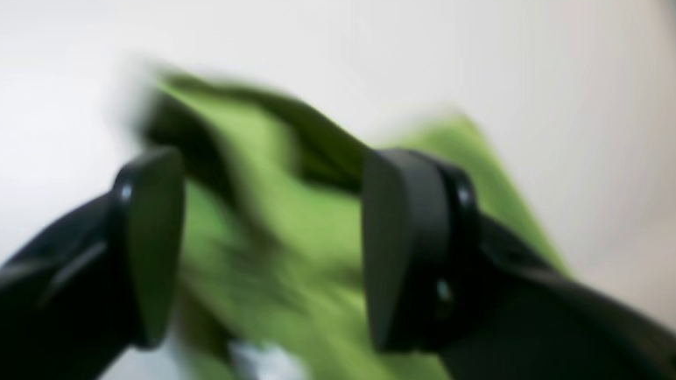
Find the depth of the surface at column 116, row 83. Report lengths in cm. 21.8 cm
The surface at column 86, row 33 is how far from the camera, in cm? 22.2 cm
Going by depth from the camera, is the surface at column 27, row 103 the nearer one relative to the surface at column 440, row 12? True or false? true
